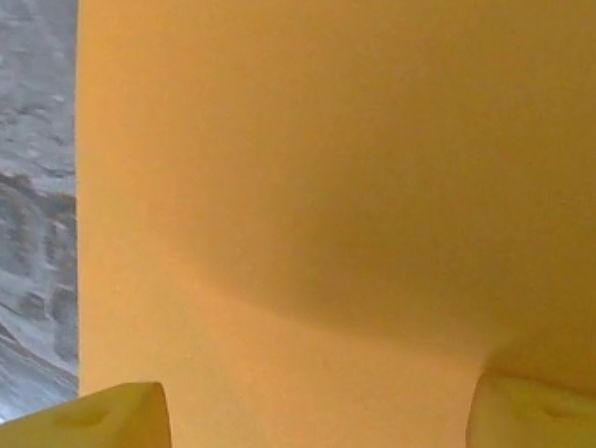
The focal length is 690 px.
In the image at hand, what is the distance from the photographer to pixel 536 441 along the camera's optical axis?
0.075m

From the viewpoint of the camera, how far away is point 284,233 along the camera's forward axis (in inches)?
4.02

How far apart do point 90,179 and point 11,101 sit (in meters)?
0.024

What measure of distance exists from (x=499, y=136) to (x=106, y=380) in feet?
0.318

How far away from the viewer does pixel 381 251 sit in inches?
3.68

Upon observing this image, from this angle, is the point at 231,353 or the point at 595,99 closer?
the point at 595,99

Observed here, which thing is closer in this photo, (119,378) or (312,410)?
(312,410)

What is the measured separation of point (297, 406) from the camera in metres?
0.114

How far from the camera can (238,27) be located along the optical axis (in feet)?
0.307

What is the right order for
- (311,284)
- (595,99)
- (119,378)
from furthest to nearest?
(119,378), (311,284), (595,99)

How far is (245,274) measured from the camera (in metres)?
0.109

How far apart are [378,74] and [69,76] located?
0.061m

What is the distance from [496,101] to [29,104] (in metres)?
0.089

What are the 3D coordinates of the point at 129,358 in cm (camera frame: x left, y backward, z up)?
(3.2, -13.5, -2.5)

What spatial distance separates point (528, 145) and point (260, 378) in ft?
0.199

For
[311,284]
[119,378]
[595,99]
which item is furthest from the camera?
[119,378]

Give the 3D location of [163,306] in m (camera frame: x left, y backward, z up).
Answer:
(0.024, -0.124, -0.014)

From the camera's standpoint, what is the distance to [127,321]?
131 millimetres

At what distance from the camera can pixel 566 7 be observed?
7.0cm

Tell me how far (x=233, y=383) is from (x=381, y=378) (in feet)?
0.098

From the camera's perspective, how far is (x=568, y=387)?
0.086 metres

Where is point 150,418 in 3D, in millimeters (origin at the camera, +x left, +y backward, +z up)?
(18, -89, -24)
